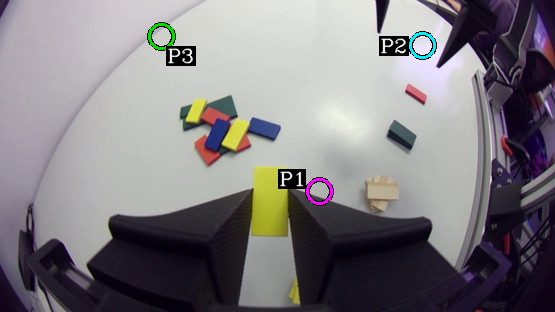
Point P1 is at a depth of 21 centimetres.
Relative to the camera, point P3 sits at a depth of 47 centimetres.
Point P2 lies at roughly 33 centimetres from the camera.
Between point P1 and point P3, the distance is 59 centimetres.
